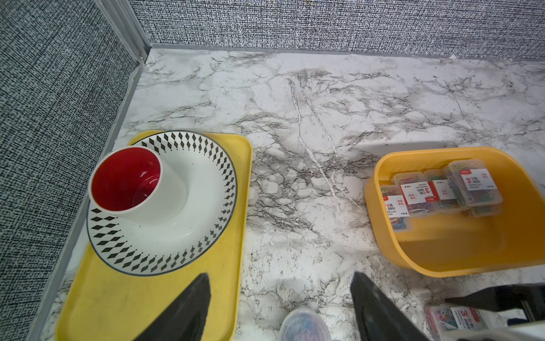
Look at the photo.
Q: Quick check: is the patterned plate near [140, 250] on the right side of the gripper? Answer yes or no.
A: No.
Q: which way should the red-lined cup move sideways to be horizontally centered in the image? one word please.
A: Right.
Q: Would you say the yellow tray near [114, 303] is to the left of my fingertips? Answer yes or no.
A: Yes.
Q: Direction in the image for moving the patterned plate near [140, 250] to the red-lined cup? Answer up or down.
A: Up.
Q: Up or down in the image: which way must the red-lined cup move to reach the yellow tray near [114, 303]?
A: Down.
